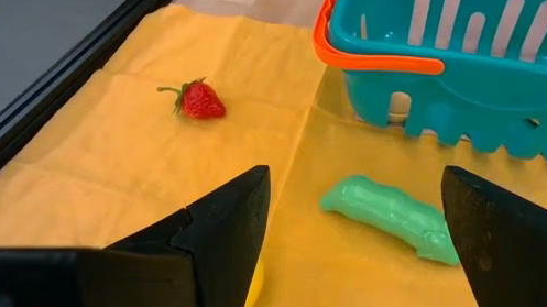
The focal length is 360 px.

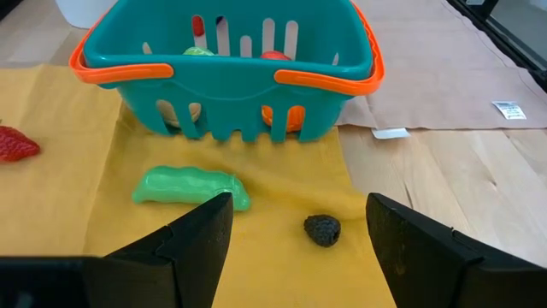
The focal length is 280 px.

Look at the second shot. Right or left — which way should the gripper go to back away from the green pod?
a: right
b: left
a: right
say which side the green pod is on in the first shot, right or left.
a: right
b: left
a: right
